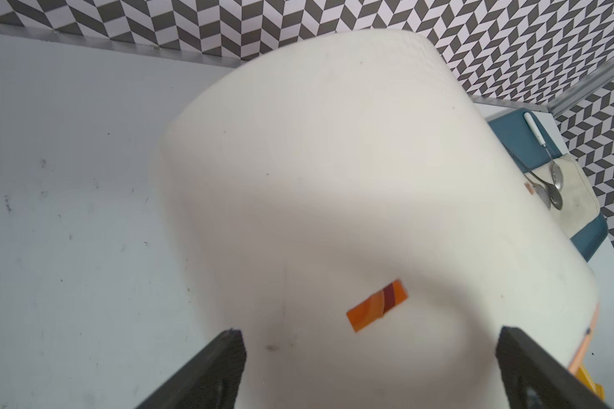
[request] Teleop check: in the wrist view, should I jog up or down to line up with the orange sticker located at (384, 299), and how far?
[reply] 0.2in up
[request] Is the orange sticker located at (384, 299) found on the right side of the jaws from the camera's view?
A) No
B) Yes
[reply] B) Yes
